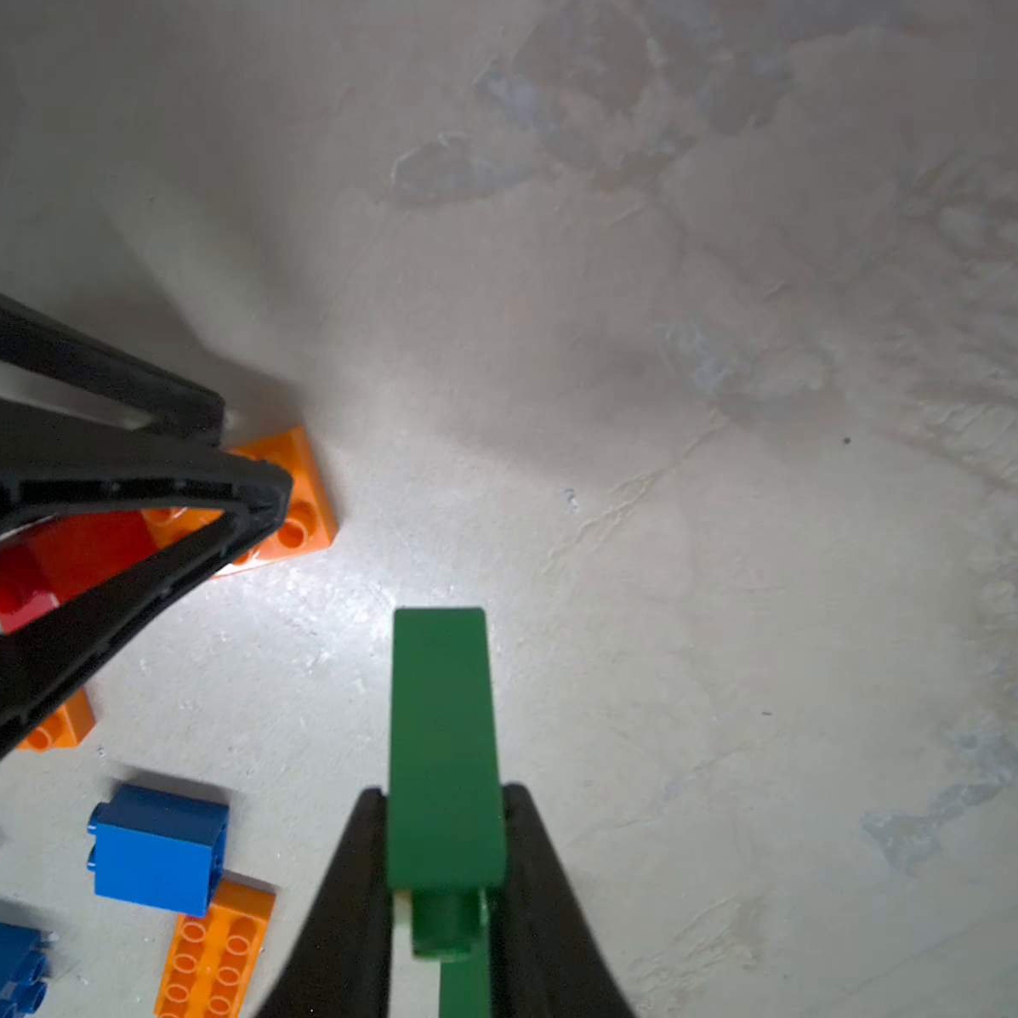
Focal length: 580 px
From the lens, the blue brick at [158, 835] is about 18.8 centimetres away.
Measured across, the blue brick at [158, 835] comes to 4.2 centimetres.
